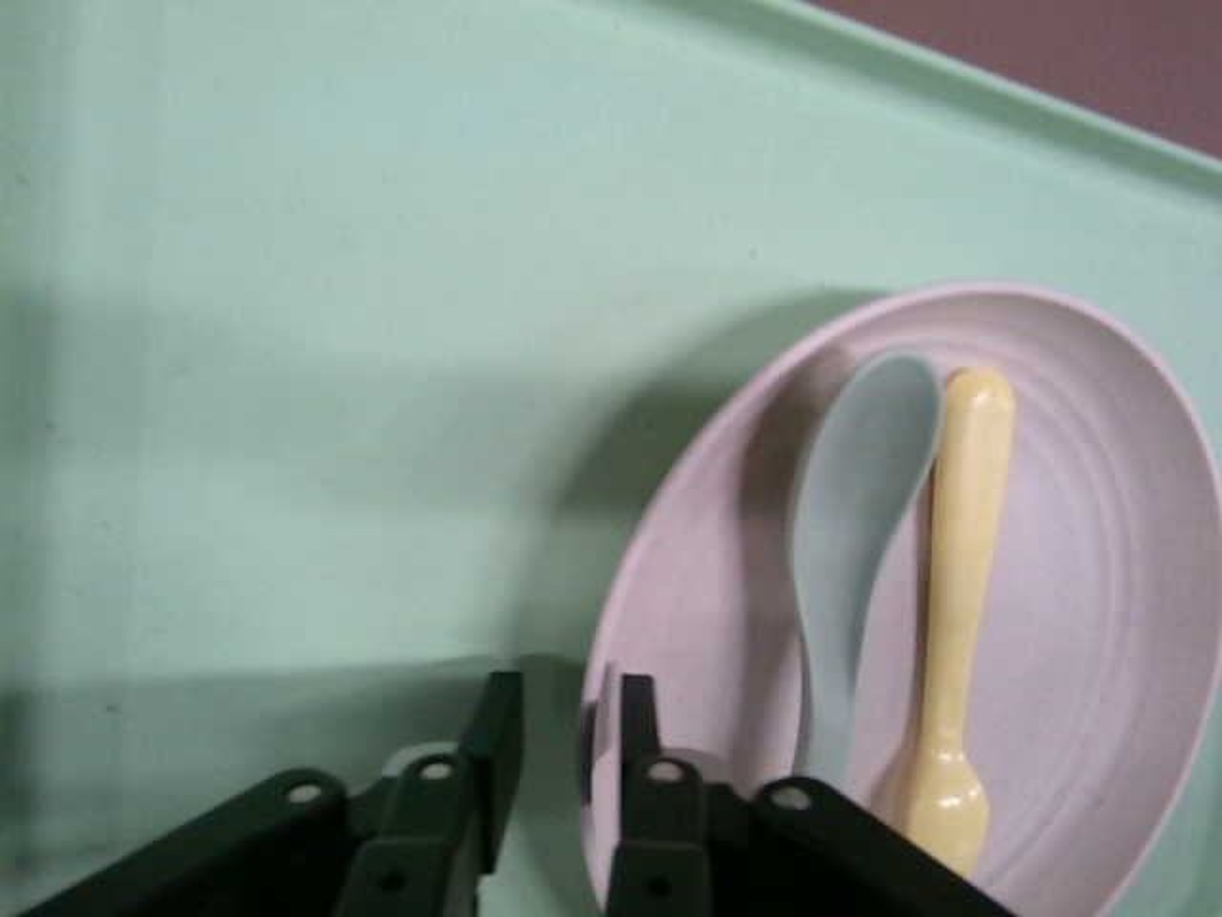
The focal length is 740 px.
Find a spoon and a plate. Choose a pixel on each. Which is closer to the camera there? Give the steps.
Spoon: pixel (871, 449), depth ≈ 17.0 cm
Plate: pixel (1100, 629), depth ≈ 22.1 cm
Depths: 17.0 < 22.1
Closer to the camera: spoon
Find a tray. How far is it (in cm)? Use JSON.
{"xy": [384, 291], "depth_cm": 14.4}
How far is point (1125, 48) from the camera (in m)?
0.206
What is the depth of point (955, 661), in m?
0.198
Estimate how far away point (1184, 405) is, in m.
0.191
